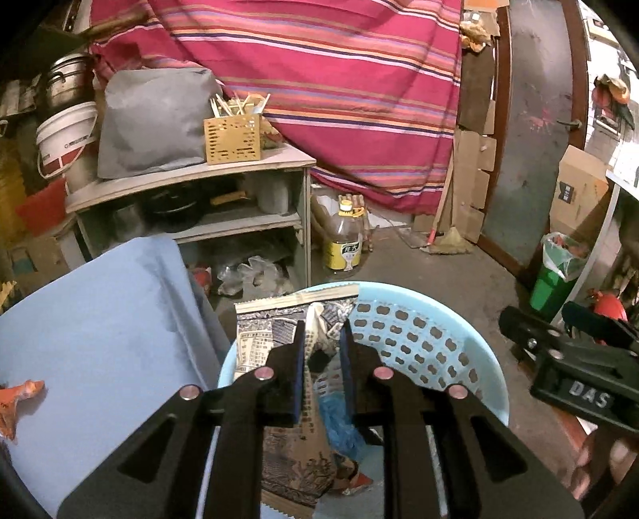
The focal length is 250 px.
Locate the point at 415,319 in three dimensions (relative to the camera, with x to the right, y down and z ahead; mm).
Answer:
(111, 66, 265)

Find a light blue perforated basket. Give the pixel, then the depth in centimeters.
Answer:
(419, 335), 26.7 centimeters

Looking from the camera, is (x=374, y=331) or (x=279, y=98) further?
(x=279, y=98)

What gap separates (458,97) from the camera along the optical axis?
1.013 meters

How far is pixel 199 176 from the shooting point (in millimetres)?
542

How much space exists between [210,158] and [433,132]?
1106 mm

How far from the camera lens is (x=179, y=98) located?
48.0 centimetres

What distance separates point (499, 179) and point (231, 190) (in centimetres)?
142.5

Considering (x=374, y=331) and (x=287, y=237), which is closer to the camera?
(x=374, y=331)

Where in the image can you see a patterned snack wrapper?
(296, 447)

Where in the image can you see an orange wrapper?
[8, 395]

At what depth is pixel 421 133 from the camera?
1055 mm

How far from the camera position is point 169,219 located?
651 millimetres

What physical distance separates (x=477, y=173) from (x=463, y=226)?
36.1cm

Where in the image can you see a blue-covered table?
(100,339)

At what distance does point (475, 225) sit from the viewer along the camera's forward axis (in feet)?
4.365

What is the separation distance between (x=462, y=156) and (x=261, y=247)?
1274 mm

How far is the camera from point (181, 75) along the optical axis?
1.474 ft

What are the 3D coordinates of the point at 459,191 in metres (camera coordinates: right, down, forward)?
(0.863, -0.438, 1.294)

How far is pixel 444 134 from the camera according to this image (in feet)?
3.677

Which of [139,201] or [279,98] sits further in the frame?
[279,98]
